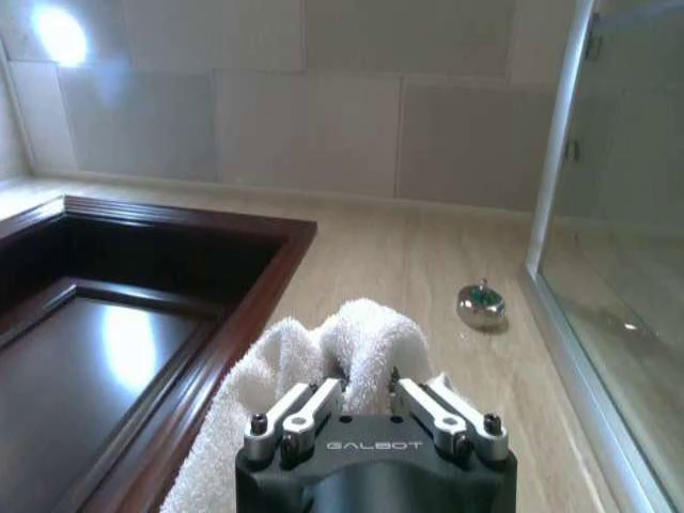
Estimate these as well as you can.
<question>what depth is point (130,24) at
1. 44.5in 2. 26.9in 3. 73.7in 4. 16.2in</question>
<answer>1.</answer>
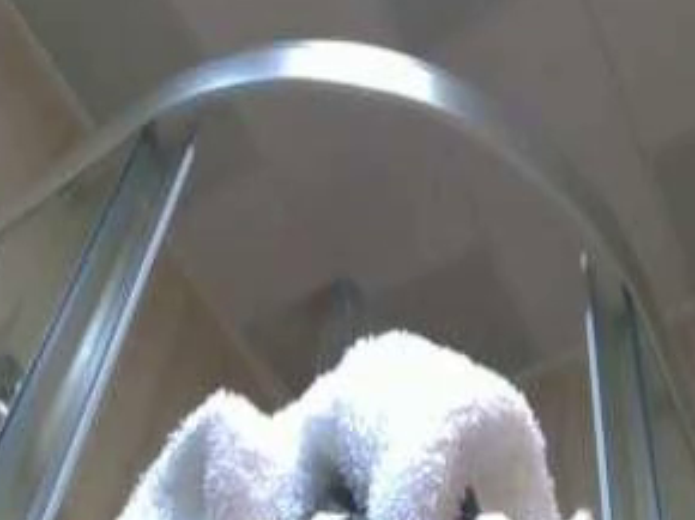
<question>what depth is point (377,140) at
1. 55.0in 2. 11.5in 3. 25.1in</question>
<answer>1.</answer>
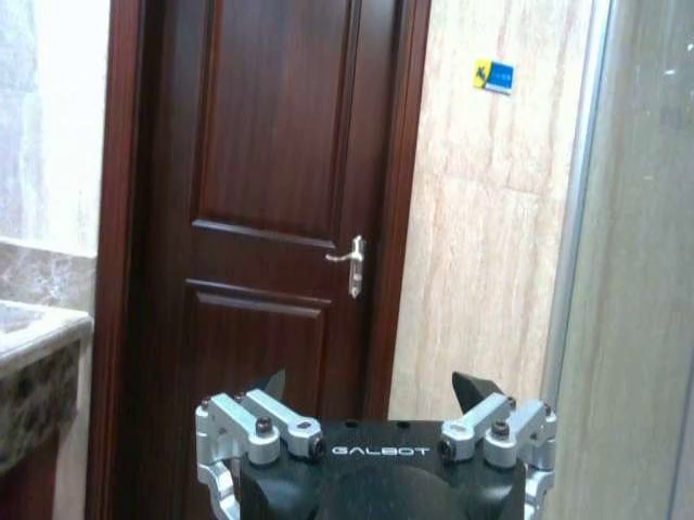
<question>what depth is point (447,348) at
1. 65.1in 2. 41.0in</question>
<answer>2.</answer>
